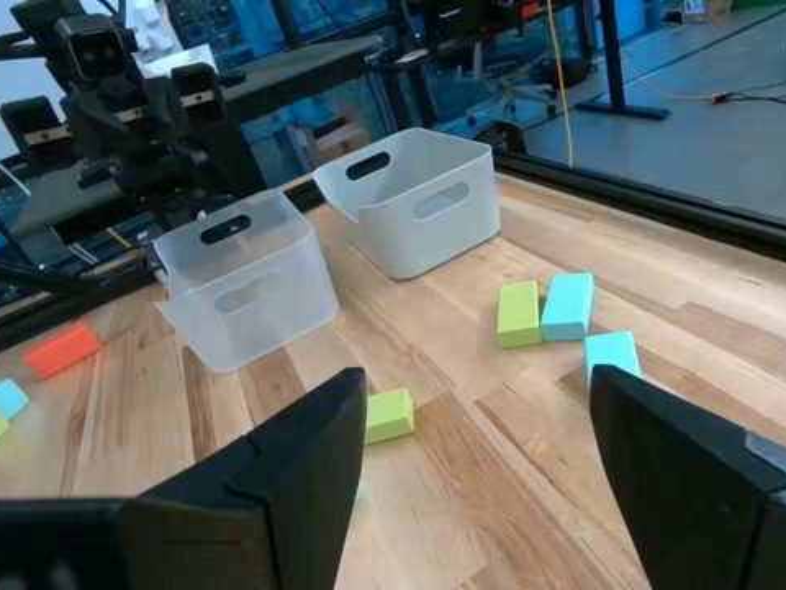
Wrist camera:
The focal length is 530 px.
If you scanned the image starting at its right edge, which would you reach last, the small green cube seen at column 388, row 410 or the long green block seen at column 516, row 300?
The small green cube.
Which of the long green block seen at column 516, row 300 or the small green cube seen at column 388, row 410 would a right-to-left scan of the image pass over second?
The small green cube.
